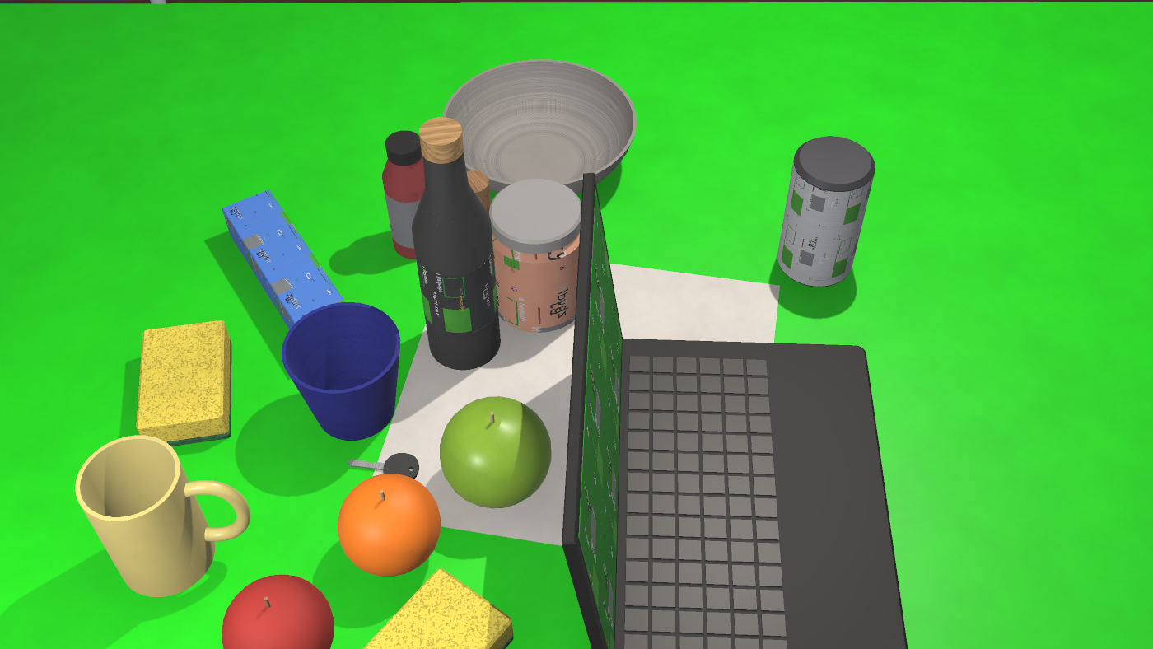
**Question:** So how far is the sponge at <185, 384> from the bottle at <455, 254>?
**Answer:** 246 millimeters

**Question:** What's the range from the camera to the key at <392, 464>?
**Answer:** 952 millimeters

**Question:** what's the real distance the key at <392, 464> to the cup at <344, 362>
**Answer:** 99 millimeters

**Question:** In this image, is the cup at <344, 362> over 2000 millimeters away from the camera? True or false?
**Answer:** false

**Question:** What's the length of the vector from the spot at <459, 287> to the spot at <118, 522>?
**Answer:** 295 millimeters

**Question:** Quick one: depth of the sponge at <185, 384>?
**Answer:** 970 millimeters

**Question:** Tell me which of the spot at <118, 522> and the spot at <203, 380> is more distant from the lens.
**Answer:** the spot at <203, 380>

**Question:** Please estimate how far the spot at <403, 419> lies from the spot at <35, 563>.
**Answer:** 288 millimeters

